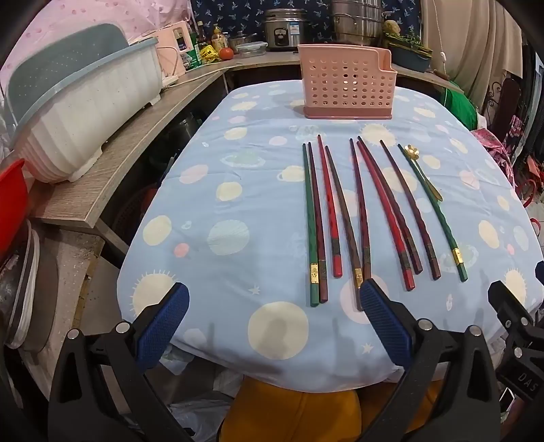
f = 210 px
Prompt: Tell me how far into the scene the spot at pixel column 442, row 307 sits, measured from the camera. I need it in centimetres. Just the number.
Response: 13.9

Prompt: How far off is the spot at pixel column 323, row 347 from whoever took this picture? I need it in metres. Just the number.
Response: 0.146

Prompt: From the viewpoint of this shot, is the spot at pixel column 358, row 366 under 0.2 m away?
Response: yes

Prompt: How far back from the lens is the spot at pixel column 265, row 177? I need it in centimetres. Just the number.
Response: 27.5

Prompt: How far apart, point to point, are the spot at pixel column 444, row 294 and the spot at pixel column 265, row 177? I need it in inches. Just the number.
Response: 10.2

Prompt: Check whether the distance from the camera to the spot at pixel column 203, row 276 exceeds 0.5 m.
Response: no

